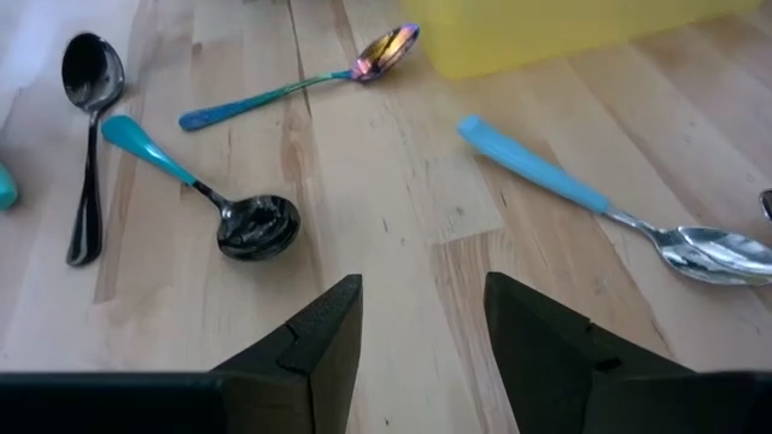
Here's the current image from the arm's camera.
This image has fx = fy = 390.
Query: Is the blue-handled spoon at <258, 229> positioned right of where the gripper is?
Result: No.
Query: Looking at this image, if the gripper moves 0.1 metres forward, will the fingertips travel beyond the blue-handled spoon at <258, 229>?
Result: Yes.
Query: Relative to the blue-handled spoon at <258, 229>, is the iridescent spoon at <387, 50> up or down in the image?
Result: Up.
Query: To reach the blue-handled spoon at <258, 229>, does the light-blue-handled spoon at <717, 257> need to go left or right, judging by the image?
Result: Left.
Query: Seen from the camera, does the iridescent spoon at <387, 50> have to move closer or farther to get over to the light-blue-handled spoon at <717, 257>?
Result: Closer.
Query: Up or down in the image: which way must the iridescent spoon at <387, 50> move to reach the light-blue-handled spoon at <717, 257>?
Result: Down.
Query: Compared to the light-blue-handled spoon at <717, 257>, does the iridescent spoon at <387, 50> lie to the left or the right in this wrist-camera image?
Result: Left.
